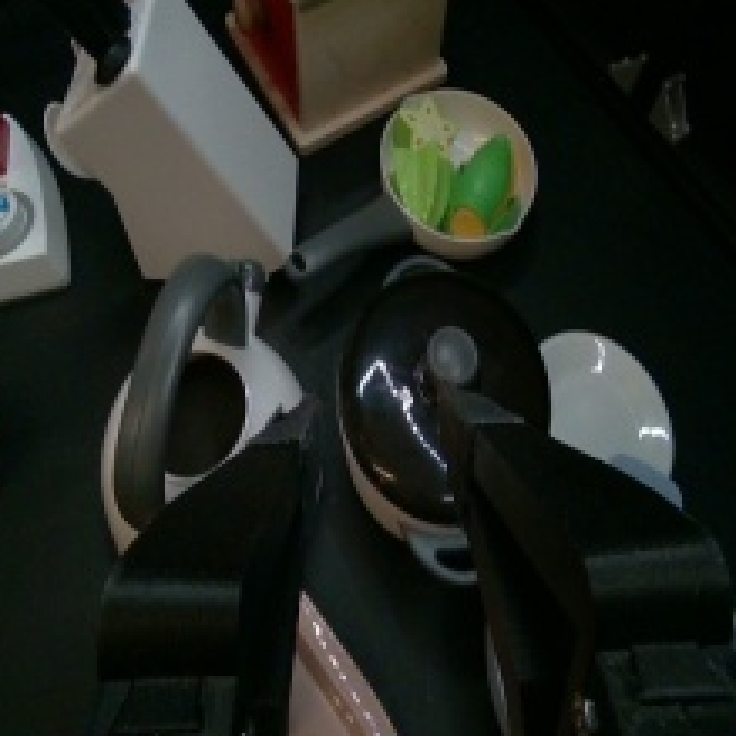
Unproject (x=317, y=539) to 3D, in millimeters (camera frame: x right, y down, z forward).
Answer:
(-29, 73, 302)

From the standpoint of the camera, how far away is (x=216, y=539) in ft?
0.267

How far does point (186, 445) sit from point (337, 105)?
0.254m

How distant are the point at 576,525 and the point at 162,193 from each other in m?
0.296

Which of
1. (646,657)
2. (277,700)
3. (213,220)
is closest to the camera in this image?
(646,657)

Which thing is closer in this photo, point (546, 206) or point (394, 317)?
point (394, 317)

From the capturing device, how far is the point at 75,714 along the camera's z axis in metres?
0.261

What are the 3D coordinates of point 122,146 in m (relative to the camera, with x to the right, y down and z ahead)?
(-0.136, -0.092, 0.287)

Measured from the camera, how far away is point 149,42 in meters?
0.269

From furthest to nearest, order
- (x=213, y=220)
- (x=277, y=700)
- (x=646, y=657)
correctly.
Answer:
(x=213, y=220) > (x=277, y=700) > (x=646, y=657)

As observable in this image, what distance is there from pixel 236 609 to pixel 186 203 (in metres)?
0.282

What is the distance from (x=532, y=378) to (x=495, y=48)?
31.4 cm

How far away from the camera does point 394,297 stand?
0.988 ft

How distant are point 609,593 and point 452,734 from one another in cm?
22.4

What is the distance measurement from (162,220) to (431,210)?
180mm

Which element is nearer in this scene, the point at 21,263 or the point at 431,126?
the point at 21,263

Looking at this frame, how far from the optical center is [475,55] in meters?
0.490

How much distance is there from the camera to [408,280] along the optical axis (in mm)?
307

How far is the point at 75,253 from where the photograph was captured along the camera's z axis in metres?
0.376

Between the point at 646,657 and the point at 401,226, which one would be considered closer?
the point at 646,657

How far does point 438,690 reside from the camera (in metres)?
0.273

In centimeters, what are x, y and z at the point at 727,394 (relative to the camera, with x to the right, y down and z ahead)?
(24.0, 1.3, 35.5)

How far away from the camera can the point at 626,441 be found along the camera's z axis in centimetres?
33.8
